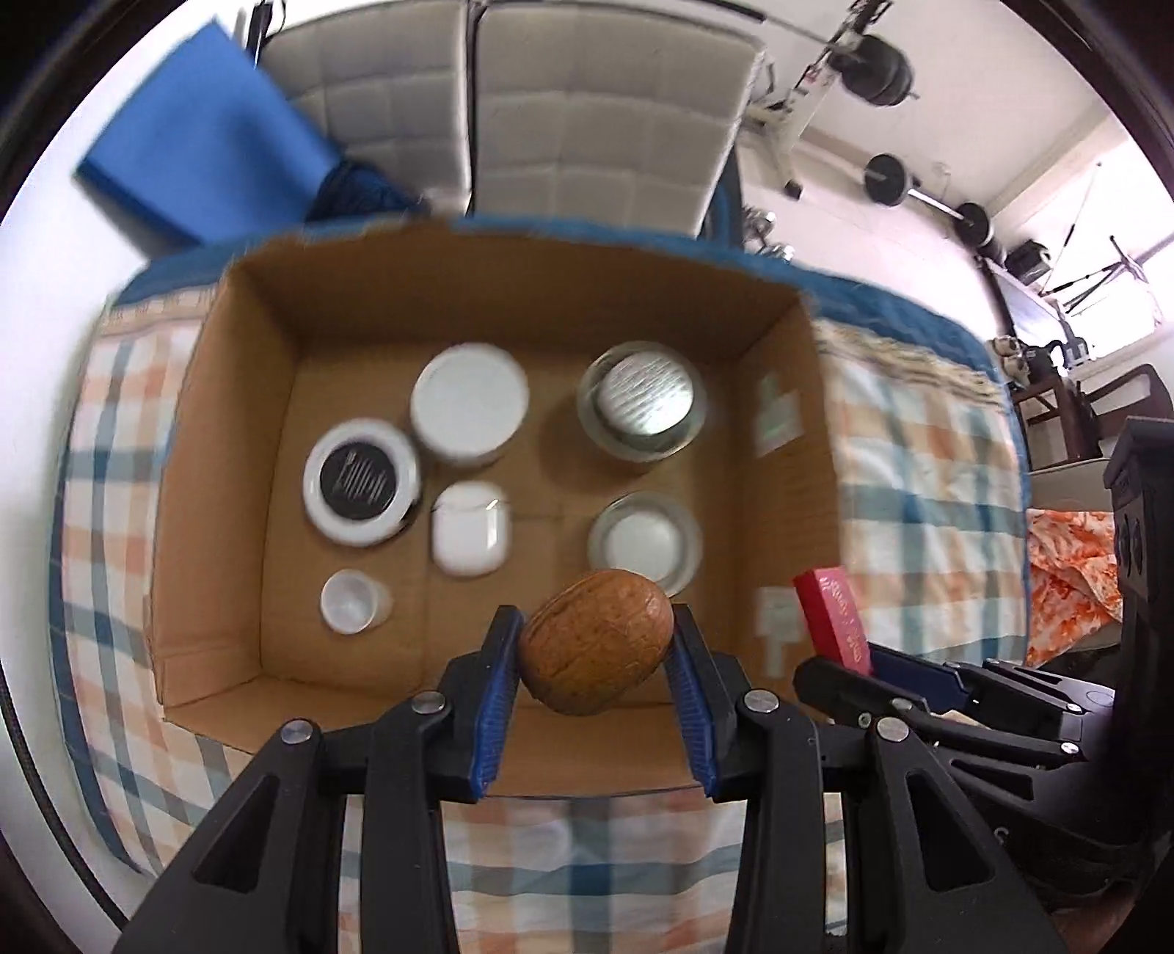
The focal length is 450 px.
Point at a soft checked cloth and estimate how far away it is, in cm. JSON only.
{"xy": [637, 872], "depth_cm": 23.9}
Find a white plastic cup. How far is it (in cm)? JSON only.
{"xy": [352, 604], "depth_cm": 21.3}
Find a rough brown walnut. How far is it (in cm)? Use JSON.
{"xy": [601, 637], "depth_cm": 9.7}
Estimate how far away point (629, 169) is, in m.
0.56
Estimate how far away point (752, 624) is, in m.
0.26
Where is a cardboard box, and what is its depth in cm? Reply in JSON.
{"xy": [315, 336], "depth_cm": 26.1}
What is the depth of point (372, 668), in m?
0.24
